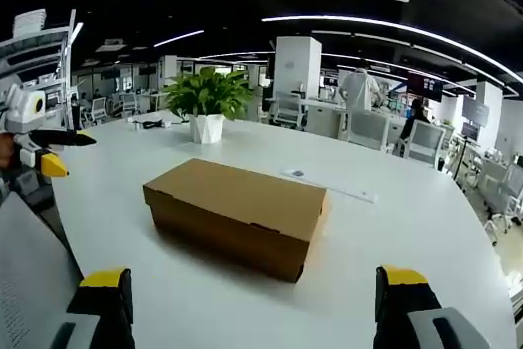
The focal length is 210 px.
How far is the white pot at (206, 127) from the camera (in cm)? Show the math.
Physical span ≈ 13.4 cm
Edges: (190, 129), (221, 128)
Span in the image = sqrt((221 - 190)^2 + (129 - 128)^2) = 31 px
Distance from the camera = focal length * physical span / span in the image = 210 * 13.4 / 31 = 90.8 cm
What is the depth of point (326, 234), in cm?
39.3
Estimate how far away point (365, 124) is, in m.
1.861
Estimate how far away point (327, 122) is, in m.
3.066
